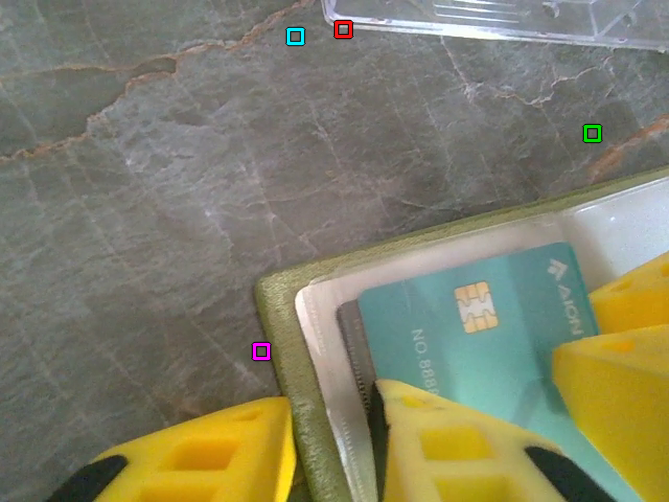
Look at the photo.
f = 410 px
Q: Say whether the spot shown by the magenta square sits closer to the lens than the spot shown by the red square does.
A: Yes.
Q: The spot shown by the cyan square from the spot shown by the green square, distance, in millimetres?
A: 104
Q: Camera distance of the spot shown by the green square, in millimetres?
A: 137
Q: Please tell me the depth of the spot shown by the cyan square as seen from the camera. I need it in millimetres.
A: 109
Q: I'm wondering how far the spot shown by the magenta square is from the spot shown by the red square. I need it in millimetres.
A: 89
